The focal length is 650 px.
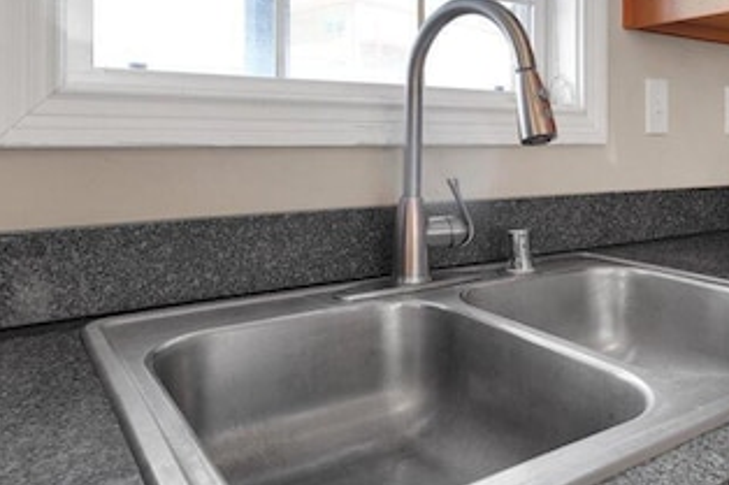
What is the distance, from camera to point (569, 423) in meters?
0.70

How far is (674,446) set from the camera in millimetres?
486

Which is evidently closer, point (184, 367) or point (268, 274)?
point (184, 367)

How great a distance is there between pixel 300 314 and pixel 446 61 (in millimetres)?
625

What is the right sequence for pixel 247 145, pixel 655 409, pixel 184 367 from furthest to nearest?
pixel 247 145, pixel 184 367, pixel 655 409

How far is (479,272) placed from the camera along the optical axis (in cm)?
107

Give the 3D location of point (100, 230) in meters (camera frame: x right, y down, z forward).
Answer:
(-0.33, -0.02, 0.87)

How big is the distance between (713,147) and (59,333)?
54.2 inches

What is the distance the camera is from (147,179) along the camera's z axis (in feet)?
2.98

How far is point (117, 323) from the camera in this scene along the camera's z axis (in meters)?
0.84

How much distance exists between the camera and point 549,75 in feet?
4.22

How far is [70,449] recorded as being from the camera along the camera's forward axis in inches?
21.2

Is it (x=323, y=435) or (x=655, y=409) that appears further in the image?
(x=323, y=435)

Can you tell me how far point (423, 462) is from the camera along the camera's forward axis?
2.81ft

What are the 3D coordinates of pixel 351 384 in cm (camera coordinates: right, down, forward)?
(-1, 18, 90)

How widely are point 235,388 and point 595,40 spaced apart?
3.13ft

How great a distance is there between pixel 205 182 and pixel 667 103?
1017 mm

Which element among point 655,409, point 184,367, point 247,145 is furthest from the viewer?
point 247,145

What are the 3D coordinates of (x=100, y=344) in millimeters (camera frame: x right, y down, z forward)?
(-280, 103, 766)

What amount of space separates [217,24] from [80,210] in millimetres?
369

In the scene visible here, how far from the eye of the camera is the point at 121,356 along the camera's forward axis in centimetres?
73

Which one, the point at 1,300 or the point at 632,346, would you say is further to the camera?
the point at 632,346

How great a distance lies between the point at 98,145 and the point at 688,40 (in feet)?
4.09
